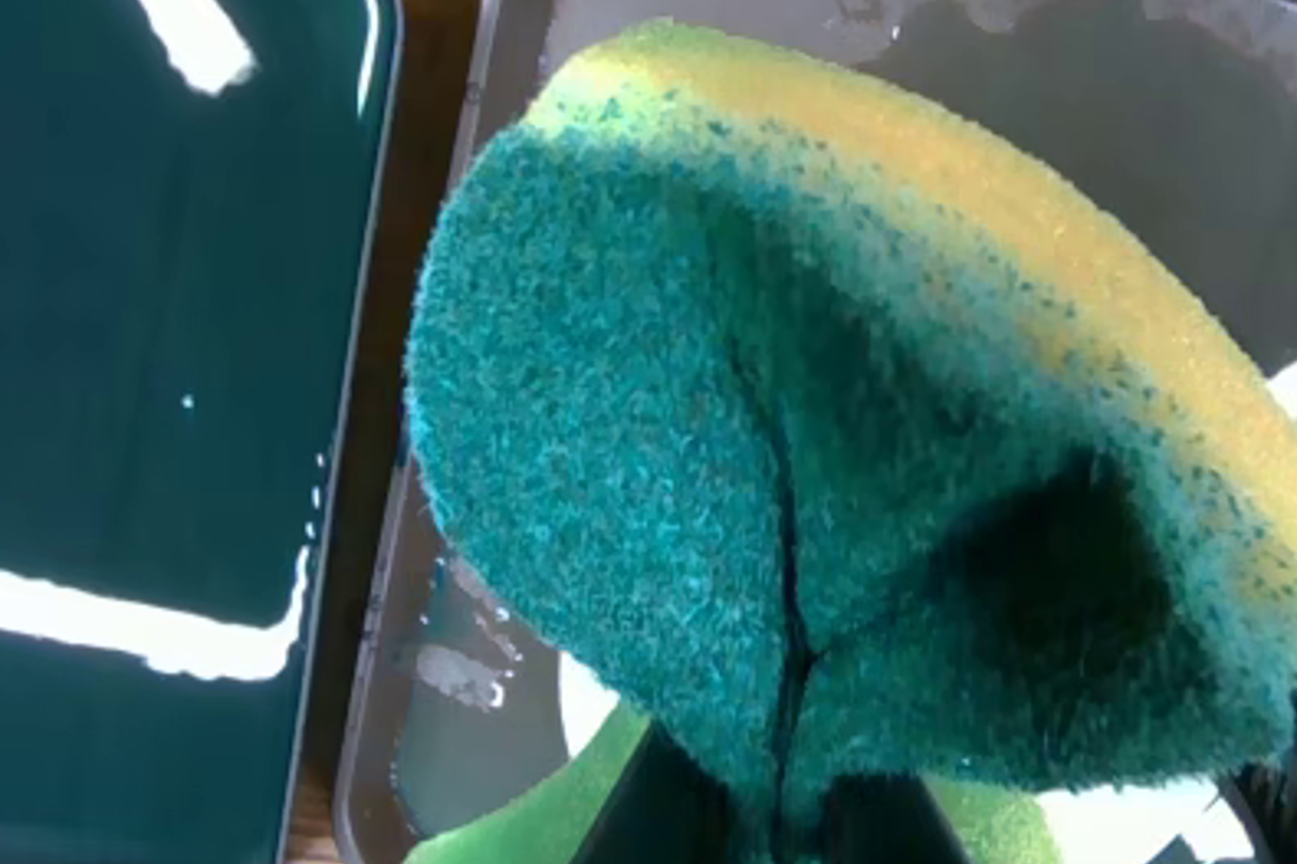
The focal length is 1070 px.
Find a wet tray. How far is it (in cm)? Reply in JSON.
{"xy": [1255, 73], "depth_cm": 25.7}
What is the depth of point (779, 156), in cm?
7.1
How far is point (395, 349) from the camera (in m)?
0.246
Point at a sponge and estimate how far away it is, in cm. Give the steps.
Pixel: (868, 464)
Edges: (564, 70), (1108, 783)
Size in pixels = sqrt((1108 - 564)^2 + (783 - 70)^2) = 897 px
True size: about 6.1 cm
Distance = focal length * true size / size in pixels = 1070 * 6.1 / 897 = 7.3 cm
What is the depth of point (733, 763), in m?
0.077
